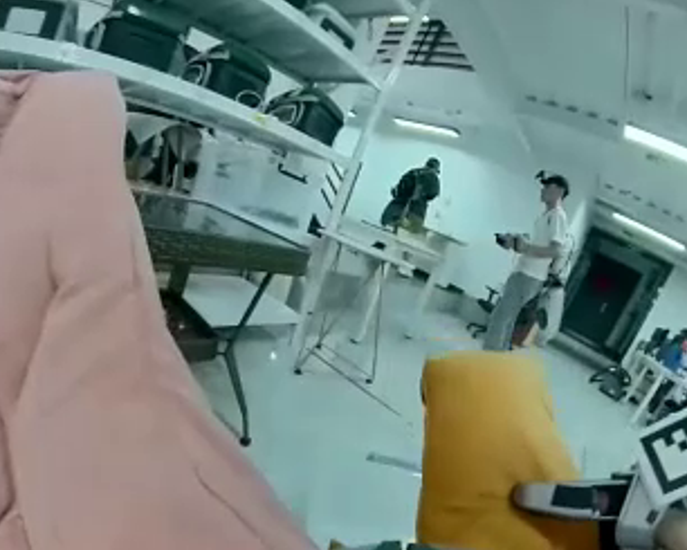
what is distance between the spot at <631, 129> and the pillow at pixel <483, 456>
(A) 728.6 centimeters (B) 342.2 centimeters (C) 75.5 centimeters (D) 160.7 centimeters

(B)

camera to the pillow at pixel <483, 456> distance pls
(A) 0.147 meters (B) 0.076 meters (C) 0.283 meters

(C)

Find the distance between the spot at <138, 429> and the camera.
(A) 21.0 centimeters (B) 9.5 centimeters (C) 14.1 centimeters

(A)

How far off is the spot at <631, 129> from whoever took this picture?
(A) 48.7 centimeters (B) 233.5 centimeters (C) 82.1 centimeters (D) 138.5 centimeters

(B)

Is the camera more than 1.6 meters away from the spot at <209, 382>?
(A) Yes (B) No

(B)

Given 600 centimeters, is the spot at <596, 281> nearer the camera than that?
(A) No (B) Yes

(B)

